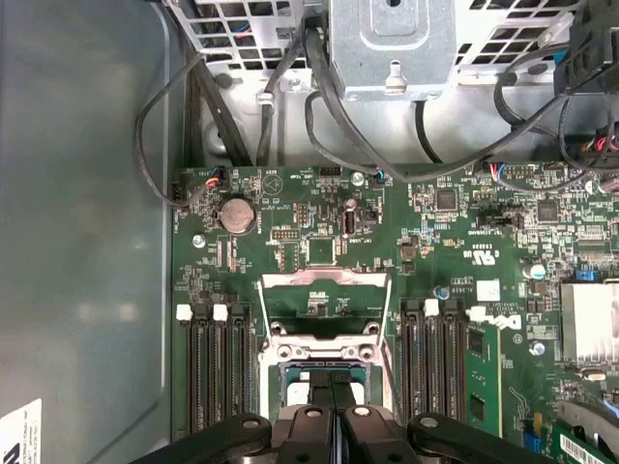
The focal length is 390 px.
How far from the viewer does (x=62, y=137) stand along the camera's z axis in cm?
13.7

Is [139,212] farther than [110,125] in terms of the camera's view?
Yes

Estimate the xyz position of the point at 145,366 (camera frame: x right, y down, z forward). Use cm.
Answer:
(-8.4, 6.8, 19.9)

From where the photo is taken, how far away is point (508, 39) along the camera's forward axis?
0.677ft

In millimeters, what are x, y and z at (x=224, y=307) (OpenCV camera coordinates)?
(-45, 39, 208)

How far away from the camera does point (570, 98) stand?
0.21 meters

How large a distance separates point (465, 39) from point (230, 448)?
22.1cm

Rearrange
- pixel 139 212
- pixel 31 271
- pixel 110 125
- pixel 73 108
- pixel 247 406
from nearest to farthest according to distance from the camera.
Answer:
pixel 31 271 → pixel 73 108 → pixel 110 125 → pixel 139 212 → pixel 247 406

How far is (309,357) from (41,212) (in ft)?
0.49

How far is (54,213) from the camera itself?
5.22 inches

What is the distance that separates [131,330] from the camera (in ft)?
0.61

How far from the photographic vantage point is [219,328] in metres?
0.22

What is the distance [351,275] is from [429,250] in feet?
0.16

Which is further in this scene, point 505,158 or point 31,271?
point 505,158

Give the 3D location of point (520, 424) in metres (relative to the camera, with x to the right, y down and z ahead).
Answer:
(0.121, 0.107, 0.215)

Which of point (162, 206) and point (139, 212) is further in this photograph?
point (162, 206)

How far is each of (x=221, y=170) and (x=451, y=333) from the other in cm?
15.8

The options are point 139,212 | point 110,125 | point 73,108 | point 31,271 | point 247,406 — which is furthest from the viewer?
point 247,406

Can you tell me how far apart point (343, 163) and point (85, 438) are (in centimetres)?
15.7

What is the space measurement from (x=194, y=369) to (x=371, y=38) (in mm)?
192

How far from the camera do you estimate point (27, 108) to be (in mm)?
120

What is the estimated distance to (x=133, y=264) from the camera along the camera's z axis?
18.9 cm

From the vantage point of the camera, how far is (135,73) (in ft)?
0.63
